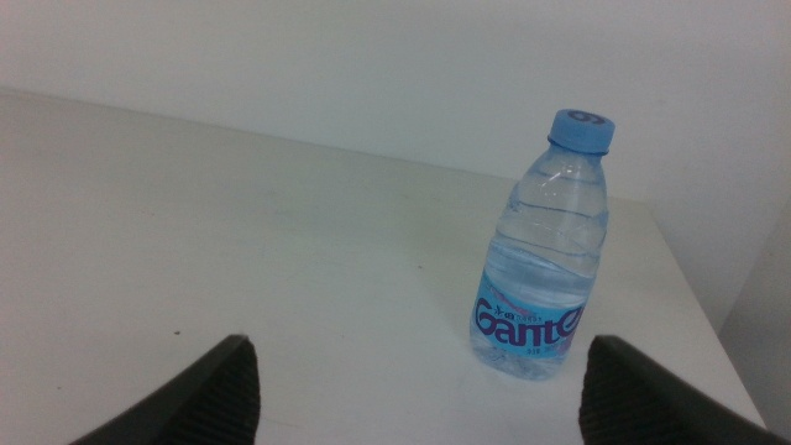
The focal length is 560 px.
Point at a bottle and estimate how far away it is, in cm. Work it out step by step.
Position in the image: (548, 240)
Opposite edges: (513, 374), (581, 112)
Size in the image = sqrt((581 - 513)**2 + (374 - 112)**2) = 271 px
Physical size ~ 16.4 cm
Depth = focal length * physical size / size in the image = 560 * 16.4 / 271 = 33.9 cm
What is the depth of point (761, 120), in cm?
58.0
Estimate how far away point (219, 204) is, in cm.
49.5
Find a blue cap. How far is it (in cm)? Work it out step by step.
Position in the image: (583, 130)
Opposite edges: (554, 122), (610, 141)
Size in the image = sqrt((610 - 554)**2 + (141 - 122)**2) = 59 px
Physical size ~ 3.0 cm
Depth = focal length * physical size / size in the image = 560 * 3.0 / 59 = 28.5 cm
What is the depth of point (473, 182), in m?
0.62
